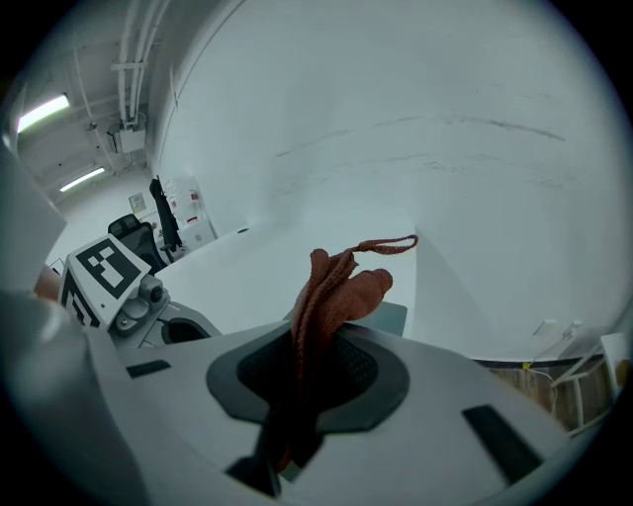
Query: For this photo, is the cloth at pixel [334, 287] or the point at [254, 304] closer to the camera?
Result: It's the cloth at pixel [334, 287].
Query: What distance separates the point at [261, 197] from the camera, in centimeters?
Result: About 74.1 cm from the camera.
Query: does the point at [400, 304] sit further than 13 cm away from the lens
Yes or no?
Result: Yes.
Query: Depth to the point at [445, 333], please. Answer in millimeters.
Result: I'd estimate 500 mm.
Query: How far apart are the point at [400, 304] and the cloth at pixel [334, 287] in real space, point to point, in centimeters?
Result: It's about 15.3 cm.
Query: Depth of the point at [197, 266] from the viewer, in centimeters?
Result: About 48.0 cm.
